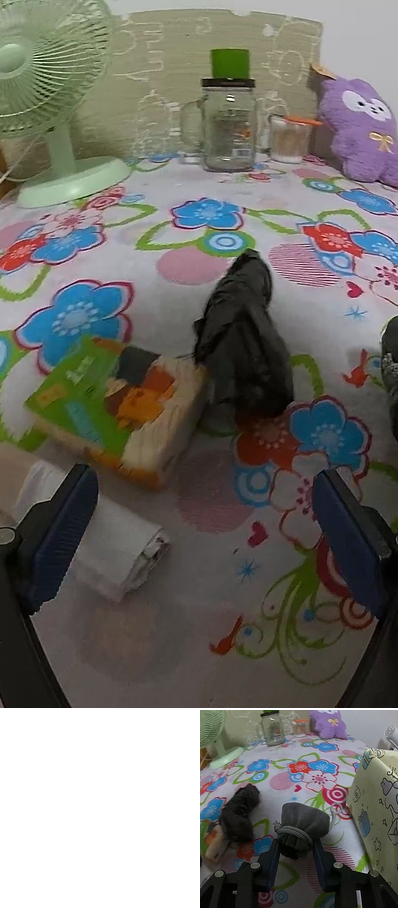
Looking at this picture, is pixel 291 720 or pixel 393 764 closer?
pixel 393 764

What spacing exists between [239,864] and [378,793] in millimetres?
181

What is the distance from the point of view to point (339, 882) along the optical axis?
6.3 cm

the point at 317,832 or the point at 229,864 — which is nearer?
the point at 317,832

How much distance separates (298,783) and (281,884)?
0.589 ft

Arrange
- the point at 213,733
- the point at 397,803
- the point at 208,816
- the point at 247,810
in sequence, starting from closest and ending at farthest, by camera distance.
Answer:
1. the point at 397,803
2. the point at 247,810
3. the point at 208,816
4. the point at 213,733

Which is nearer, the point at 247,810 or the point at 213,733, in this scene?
the point at 247,810

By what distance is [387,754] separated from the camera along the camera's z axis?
0.101 metres

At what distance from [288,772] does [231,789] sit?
0.141 m

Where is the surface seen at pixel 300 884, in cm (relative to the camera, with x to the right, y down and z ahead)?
(0.2, 8.5, 11.7)

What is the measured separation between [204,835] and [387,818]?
0.233m

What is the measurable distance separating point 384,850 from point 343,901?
0.218 feet

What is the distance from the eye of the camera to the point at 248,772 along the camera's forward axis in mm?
299

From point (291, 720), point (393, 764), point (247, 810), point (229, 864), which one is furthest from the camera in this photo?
point (291, 720)

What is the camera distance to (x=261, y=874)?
2.83 inches

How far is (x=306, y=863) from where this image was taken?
5.26 inches

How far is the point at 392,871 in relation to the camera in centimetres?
7.0

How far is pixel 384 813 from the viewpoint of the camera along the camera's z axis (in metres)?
0.083

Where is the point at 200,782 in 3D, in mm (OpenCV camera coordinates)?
(-358, -98, 328)

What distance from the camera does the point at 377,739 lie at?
56.0 cm

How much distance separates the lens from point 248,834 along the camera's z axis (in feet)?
0.491

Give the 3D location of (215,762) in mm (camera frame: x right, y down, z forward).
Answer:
(-334, -191, 380)
